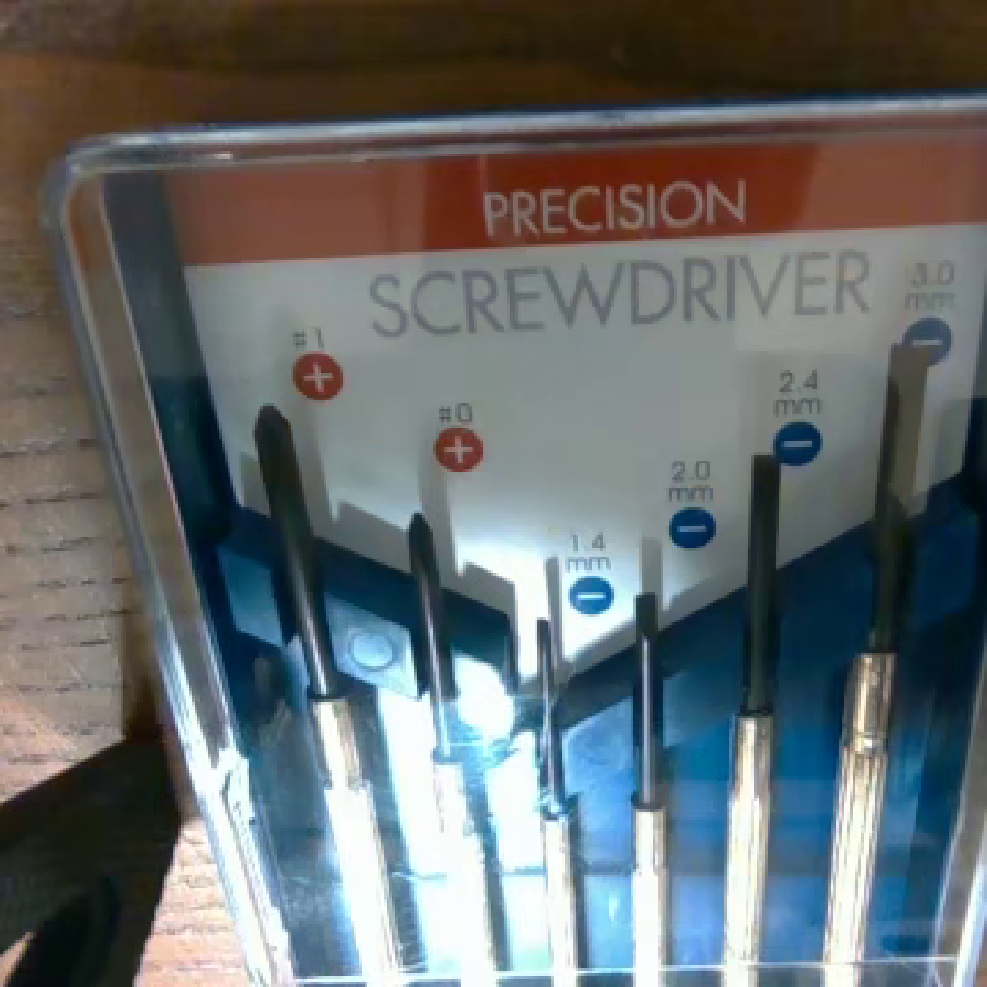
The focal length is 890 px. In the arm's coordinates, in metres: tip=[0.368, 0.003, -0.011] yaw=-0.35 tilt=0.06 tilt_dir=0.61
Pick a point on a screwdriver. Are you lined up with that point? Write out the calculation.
Screwdriver: at (297, 574)
Going straight down, the gripper lands at: (582, 816)
Offset right in the image ≈ -0.026 m
Offset up in the image ≈ 0.030 m
Image right, in the arm's axes = (cos(yaw), sin(yaw)) = (cos(-0.35), sin(-0.35)) = (0.939, -0.343)
Image up, in the arm's axes = (-sin(yaw), cos(yaw)) = (0.343, 0.939)
Move = offset right * image right + offset up * image up = -0.026 * (0.939, -0.343) + 0.030 * (0.343, 0.939) = (-0.014, 0.037) m
New position = tip + move = (0.368, 0.003) + (-0.014, 0.037) = (0.354, 0.040) m
Distance to move = sqrt((-0.014)^2 + 0.037^2) = 0.040 m
Lined up (within 0.02 m)? 0.040 >= 0.02, so no
